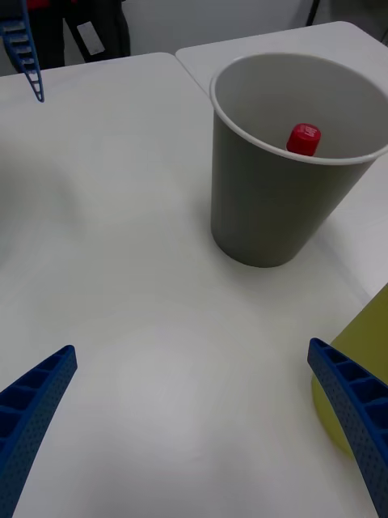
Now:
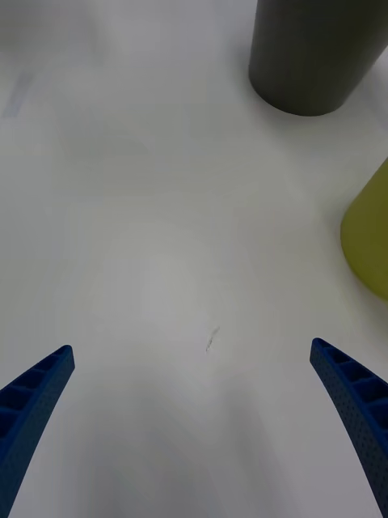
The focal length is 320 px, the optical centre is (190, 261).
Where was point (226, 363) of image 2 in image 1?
out of view
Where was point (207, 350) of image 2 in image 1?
out of view
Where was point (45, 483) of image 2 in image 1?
out of view
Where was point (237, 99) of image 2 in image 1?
[200, 254]
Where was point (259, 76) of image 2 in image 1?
[219, 235]
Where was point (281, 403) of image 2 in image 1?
out of view
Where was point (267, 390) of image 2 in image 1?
out of view
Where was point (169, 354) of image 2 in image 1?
out of view
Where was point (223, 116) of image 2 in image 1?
[188, 274]
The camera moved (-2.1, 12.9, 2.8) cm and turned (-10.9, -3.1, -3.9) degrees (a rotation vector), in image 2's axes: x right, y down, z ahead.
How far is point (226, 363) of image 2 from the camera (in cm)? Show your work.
Match in image 1: out of view, so can't triangulate
Estimated depth ≈ 31.6 cm
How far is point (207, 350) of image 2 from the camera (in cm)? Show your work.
Match in image 1: out of view, so can't triangulate
Estimated depth ≈ 31.9 cm
